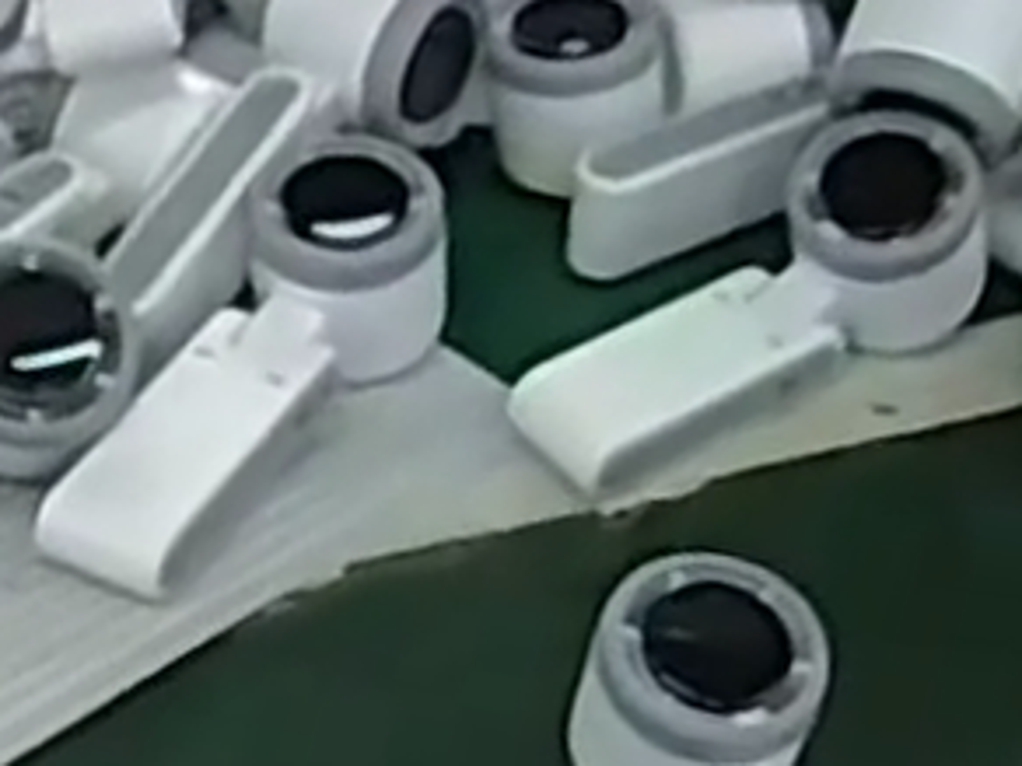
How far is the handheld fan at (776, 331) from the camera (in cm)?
75.1
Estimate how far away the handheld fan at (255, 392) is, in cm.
71.7
